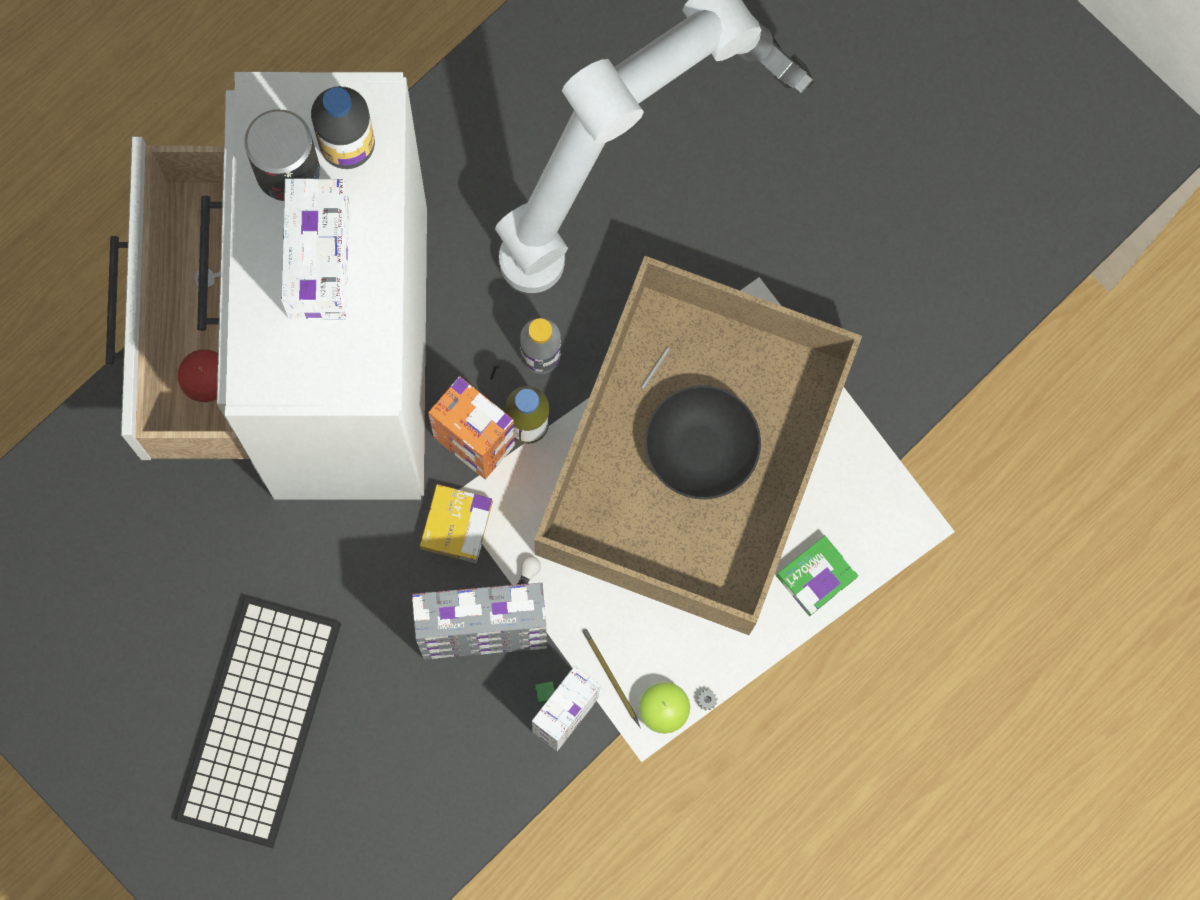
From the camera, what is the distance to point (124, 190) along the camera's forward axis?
4.161 m

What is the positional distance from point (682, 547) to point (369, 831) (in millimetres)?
548

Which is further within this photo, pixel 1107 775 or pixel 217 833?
pixel 1107 775

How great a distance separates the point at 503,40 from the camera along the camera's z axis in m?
3.424

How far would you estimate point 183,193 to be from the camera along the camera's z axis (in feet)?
10.441

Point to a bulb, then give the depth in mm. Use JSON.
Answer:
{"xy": [529, 569], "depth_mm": 3251}

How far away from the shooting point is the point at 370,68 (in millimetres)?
4213

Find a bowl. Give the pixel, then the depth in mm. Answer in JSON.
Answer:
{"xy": [702, 442], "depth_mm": 3308}

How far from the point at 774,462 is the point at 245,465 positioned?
27.54 inches

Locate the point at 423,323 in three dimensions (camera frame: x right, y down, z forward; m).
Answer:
(-0.232, -0.166, 3.281)

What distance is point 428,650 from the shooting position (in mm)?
3163

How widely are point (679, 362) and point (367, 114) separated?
727mm

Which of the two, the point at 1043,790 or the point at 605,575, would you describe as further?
the point at 1043,790

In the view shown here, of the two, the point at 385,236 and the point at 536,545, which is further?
the point at 536,545

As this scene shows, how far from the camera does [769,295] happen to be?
3.358 m

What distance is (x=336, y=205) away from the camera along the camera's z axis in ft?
9.017

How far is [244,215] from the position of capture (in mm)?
2835

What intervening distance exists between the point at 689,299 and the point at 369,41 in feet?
3.733

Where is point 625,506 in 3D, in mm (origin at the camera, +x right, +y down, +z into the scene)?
(34, 75, 3292)
